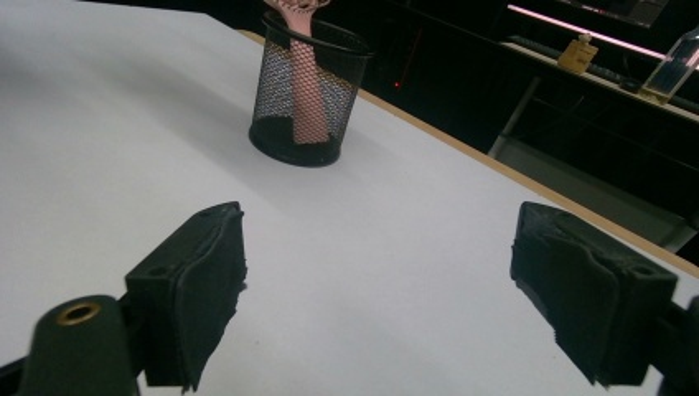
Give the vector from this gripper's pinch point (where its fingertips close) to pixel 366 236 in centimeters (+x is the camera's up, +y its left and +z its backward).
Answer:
(-2.0, -0.4, -13.4)

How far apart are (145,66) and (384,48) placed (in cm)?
152.1

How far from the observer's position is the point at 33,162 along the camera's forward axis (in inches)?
8.22

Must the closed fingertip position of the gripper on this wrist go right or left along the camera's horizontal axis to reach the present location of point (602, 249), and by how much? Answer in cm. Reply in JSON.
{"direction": "right", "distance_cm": 4.2}

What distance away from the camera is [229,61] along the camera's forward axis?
457 millimetres

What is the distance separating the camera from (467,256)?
264 millimetres

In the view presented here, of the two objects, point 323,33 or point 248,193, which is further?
point 323,33

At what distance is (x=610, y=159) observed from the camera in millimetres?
1460

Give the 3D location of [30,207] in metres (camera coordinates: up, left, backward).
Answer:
(-0.005, 0.163, -0.183)

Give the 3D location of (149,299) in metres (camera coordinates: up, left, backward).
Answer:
(-0.018, 0.034, -0.061)

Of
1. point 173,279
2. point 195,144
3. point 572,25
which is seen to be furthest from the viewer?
point 572,25

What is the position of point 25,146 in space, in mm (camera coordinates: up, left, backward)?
(32, 198, -218)

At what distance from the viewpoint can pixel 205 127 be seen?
302 mm

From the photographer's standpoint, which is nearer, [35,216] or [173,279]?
[173,279]

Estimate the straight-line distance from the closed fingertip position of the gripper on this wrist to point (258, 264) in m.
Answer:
0.11

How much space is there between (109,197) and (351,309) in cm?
15.2

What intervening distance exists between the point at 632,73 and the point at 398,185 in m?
1.46

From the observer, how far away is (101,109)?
0.28 m

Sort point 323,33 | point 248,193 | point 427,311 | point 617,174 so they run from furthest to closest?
point 617,174 > point 323,33 > point 248,193 > point 427,311

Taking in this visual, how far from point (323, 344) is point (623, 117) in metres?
1.69

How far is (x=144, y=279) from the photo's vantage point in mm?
60

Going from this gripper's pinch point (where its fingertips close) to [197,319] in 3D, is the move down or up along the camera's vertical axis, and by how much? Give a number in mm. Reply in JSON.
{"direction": "down", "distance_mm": 17}

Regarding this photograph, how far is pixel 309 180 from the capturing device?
284 mm

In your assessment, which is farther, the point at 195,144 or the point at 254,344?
the point at 195,144

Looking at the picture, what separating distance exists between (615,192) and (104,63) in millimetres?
1758

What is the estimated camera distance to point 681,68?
100.7 centimetres

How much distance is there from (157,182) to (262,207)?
6.8 centimetres
